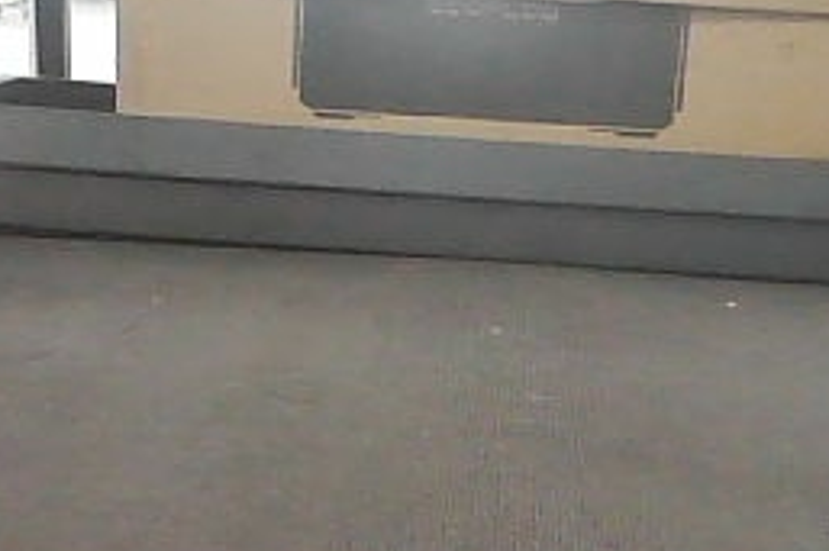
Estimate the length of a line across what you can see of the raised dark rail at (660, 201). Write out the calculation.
Physical size ~ 7.0 cm
Endpoints: (656, 271), (663, 152)
Size in the image = sqrt((663 - 656)**2 + (271 - 152)**2) = 119 px
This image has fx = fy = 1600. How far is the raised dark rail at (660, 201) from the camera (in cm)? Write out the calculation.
Distance = focal length * physical size / size in the image = 1600 * 7.0 / 119 = 94.1 cm
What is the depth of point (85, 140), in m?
0.946
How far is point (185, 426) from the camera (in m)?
0.679
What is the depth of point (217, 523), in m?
0.582
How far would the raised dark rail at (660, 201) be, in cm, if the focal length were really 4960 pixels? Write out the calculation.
Distance = focal length * physical size / size in the image = 4960 * 7.0 / 119 = 291.8 cm
